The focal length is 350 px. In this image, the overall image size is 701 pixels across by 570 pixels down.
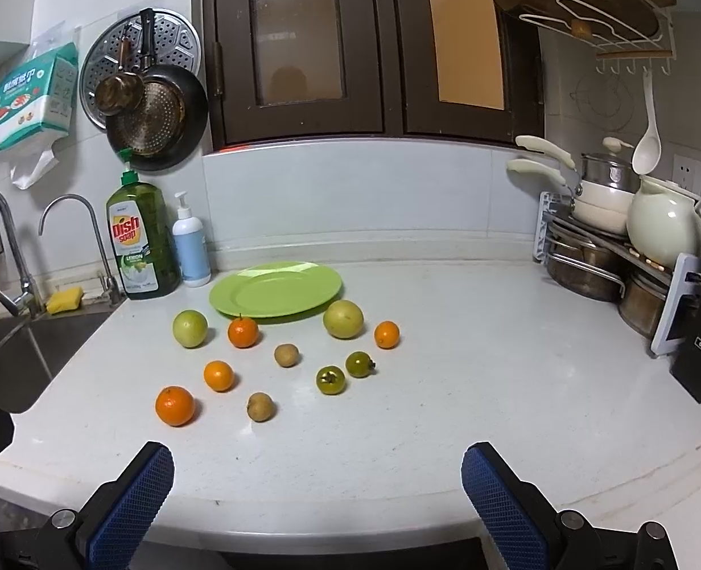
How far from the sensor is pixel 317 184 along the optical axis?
67.4 cm

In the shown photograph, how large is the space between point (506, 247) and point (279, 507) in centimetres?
70.2

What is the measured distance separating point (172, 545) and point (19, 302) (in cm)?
72.7

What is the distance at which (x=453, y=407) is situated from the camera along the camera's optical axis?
33.0 centimetres

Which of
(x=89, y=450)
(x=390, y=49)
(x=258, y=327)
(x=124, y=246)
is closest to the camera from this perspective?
(x=89, y=450)

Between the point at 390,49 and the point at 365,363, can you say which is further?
the point at 390,49

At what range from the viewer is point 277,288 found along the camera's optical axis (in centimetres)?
59.7

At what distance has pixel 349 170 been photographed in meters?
0.668

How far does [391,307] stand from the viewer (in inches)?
21.07

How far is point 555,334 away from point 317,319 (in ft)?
1.180

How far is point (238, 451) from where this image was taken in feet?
0.907

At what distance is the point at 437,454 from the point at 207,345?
0.326 meters

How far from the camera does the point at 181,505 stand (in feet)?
0.710

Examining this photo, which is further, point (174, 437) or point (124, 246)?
point (124, 246)

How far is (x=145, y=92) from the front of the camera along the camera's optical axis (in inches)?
20.17

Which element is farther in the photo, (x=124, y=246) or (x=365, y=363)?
(x=124, y=246)

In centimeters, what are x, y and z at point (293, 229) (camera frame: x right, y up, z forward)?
(-11.3, 11.5, 70.5)

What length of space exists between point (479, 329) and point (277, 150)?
1.592 feet

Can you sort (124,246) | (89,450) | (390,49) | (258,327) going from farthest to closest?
1. (390,49)
2. (124,246)
3. (258,327)
4. (89,450)

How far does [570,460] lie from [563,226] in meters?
0.508

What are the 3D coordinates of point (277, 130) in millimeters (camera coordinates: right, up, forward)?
(-146, 334, 685)

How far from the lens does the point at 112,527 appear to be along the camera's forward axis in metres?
0.054

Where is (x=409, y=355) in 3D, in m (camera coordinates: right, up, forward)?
(0.073, -0.084, 0.419)
